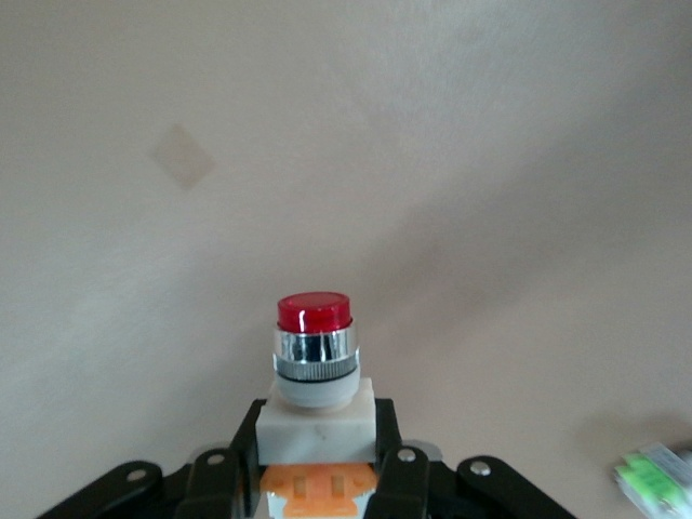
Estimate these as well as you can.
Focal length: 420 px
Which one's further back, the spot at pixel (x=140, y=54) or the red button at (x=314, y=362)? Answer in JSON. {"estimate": "spot at pixel (x=140, y=54)"}
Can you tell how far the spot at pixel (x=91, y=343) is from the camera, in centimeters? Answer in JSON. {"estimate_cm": 24.6}
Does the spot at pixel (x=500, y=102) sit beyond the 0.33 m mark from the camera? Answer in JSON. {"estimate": false}
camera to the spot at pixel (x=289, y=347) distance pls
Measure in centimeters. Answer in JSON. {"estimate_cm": 13.1}
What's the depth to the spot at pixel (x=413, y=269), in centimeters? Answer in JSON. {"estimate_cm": 23.9}
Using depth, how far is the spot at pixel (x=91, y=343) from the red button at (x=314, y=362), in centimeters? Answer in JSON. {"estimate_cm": 18.4}
